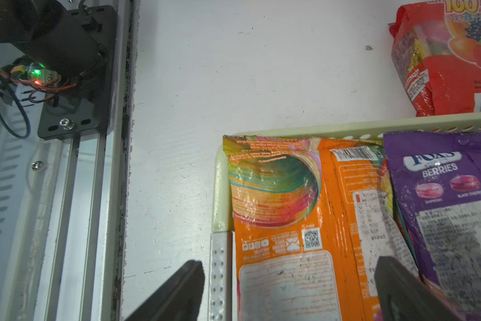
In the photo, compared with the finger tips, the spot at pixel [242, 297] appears lower.
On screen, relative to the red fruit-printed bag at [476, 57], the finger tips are lower.
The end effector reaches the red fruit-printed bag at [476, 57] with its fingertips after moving 21 cm right, 7 cm up and 17 cm forward.
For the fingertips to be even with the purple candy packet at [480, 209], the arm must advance 5 cm.
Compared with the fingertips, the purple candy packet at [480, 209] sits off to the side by 14 cm right.
